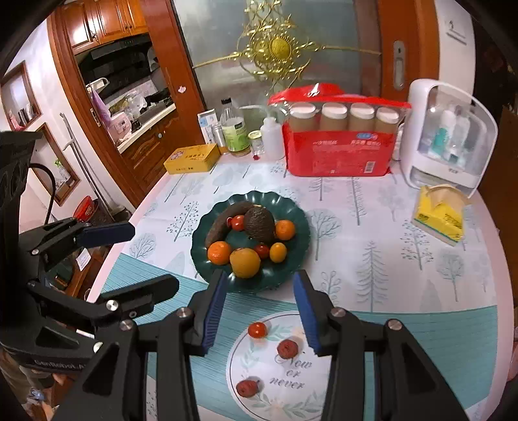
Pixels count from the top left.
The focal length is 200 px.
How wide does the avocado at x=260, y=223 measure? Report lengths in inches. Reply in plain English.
The breadth of the avocado at x=260, y=223 is about 2.3in.
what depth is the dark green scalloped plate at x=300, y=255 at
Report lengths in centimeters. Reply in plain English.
The dark green scalloped plate at x=300, y=255 is at a depth of 33.9cm.
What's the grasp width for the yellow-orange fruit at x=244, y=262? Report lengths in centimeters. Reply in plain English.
The span of the yellow-orange fruit at x=244, y=262 from edge to edge is 5.0cm.
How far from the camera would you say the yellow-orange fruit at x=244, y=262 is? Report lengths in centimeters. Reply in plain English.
The camera is separated from the yellow-orange fruit at x=244, y=262 by 32.3cm.
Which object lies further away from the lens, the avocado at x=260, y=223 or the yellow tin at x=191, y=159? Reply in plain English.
Given the avocado at x=260, y=223 and the yellow tin at x=191, y=159, the farther one from the lens is the yellow tin.
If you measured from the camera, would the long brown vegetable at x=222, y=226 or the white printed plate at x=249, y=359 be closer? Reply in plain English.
When the long brown vegetable at x=222, y=226 and the white printed plate at x=249, y=359 are compared by distance to the camera, the closer is the white printed plate.
